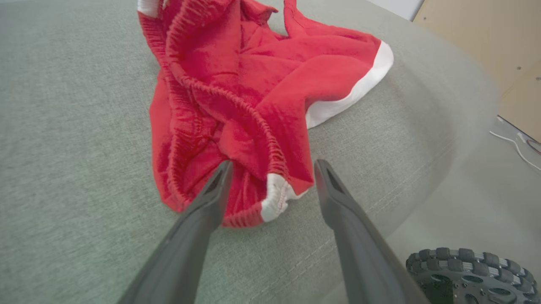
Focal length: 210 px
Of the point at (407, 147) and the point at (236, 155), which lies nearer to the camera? The point at (236, 155), it seems.
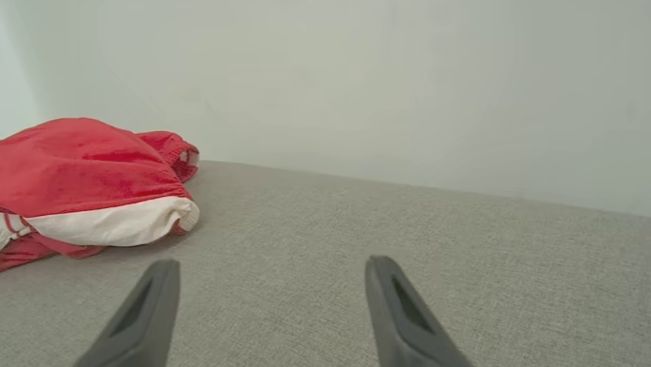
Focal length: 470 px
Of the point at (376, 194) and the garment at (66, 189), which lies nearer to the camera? The garment at (66, 189), it seems.
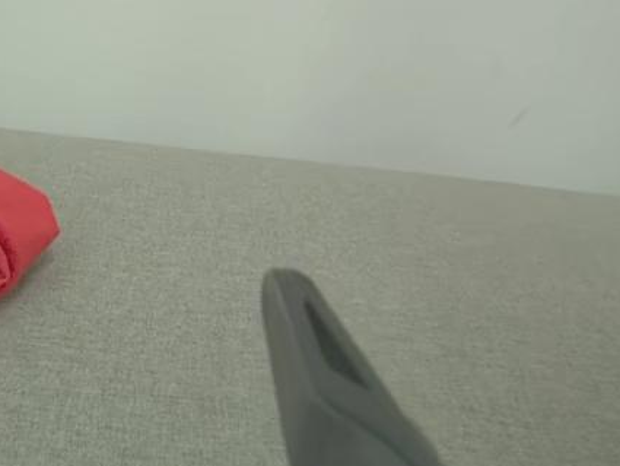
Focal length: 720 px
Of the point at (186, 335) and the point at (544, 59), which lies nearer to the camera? The point at (186, 335), it seems.
